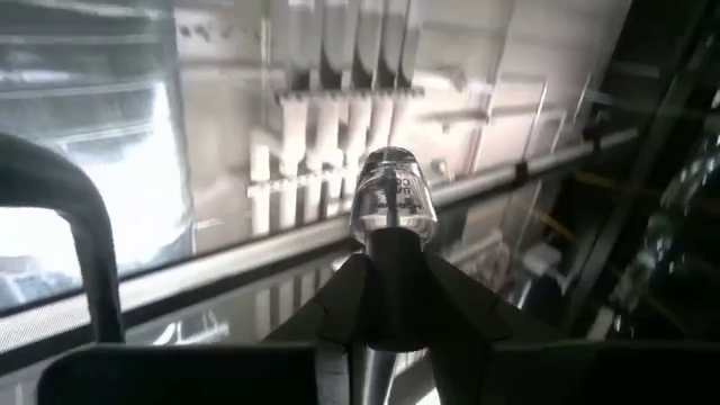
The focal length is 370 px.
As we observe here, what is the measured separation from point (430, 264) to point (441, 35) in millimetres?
2570

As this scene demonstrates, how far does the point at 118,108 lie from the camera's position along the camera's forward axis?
1.092m

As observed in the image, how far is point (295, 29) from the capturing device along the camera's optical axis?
50.59 inches

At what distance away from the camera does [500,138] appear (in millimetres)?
3298

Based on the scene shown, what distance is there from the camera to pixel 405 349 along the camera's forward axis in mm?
87

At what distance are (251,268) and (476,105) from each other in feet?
7.817

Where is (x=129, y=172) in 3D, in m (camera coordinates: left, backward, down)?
(0.764, -1.188, -0.110)

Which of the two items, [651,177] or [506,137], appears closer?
[506,137]

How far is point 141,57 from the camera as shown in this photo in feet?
3.545

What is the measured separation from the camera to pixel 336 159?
5.652ft

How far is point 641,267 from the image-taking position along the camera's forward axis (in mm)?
4134

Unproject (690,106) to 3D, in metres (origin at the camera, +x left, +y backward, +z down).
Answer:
(-3.284, -3.609, -1.000)

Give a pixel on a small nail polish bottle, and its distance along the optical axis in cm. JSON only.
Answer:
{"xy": [393, 196], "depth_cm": 10.7}

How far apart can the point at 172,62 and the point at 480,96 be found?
2357 millimetres

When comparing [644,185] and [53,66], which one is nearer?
[53,66]

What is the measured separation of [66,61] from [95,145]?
24.1 cm

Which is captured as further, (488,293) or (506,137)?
(506,137)

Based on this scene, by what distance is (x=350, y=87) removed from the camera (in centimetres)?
152.5
